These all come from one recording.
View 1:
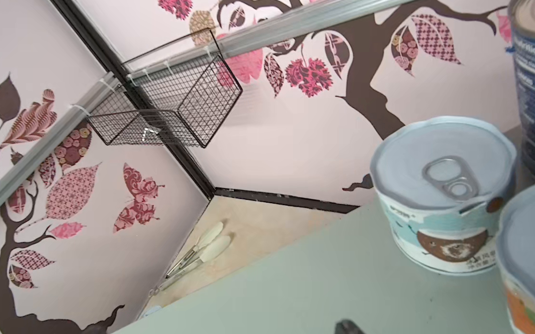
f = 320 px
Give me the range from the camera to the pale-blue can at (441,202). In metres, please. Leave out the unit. 0.198
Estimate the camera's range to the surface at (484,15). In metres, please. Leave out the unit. 0.423
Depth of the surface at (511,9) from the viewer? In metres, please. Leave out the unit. 0.197
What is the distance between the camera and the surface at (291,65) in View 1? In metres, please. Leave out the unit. 0.588
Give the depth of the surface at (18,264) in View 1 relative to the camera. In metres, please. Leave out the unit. 0.634
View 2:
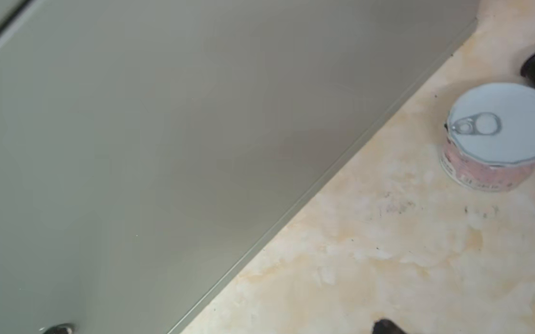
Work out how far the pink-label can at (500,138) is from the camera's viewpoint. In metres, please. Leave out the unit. 0.301
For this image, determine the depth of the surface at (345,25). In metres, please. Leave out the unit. 0.240
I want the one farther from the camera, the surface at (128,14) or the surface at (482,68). surface at (482,68)
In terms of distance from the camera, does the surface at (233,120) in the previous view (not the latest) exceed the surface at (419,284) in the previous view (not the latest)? Yep
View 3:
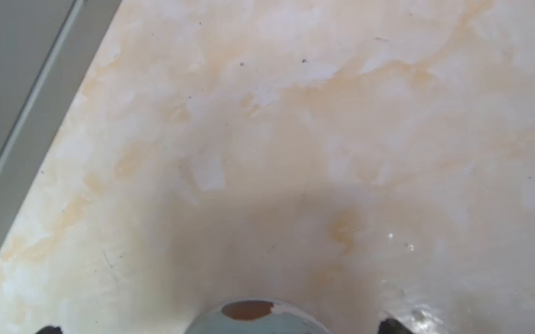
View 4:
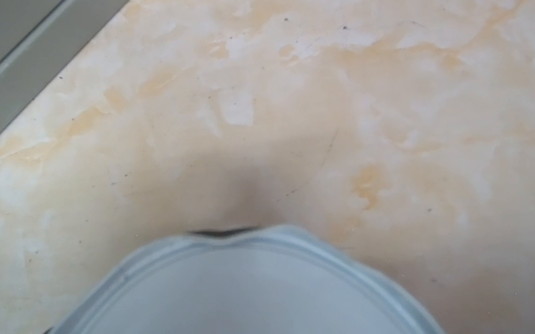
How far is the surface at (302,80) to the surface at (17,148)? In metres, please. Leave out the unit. 0.117
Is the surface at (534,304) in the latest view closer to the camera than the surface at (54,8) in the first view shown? Yep
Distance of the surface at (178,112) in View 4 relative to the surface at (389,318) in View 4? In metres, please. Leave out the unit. 0.093
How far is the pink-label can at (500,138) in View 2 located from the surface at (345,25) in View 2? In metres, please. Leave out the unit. 0.166
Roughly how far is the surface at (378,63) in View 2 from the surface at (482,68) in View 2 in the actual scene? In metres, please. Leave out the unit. 0.158
